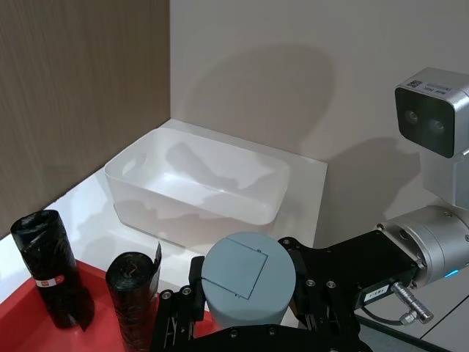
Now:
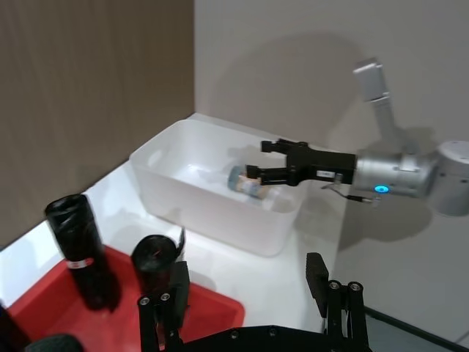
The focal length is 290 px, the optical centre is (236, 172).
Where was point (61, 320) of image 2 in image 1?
[27, 342]
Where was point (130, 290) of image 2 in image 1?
[104, 307]
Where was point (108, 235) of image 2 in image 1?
[79, 248]
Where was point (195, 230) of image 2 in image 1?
[170, 241]
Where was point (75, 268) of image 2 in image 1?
[44, 286]
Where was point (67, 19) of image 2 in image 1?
[35, 24]
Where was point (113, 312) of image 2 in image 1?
[86, 329]
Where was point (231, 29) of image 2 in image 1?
[207, 37]
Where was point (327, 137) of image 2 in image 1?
[301, 145]
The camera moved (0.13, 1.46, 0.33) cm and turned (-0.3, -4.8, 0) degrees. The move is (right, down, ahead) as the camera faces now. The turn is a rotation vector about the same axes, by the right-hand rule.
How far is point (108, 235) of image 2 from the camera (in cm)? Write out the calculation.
Same point in image 1: (79, 248)
Lens distortion: small
Corrected for the turn = (79, 248) rotated by (0.3, 4.8, 0) degrees = (109, 243)
Shift in y = 243 - 235 = 8 px, too small to triangulate
Estimated depth ≈ 50.7 cm
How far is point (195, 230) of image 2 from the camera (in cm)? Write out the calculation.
Same point in image 1: (170, 241)
Lens distortion: small
Corrected for the turn = (170, 241) rotated by (0.3, 4.8, 0) degrees = (195, 238)
Shift in y = 238 - 230 = 8 px, too small to triangulate
Estimated depth ≈ 51.3 cm
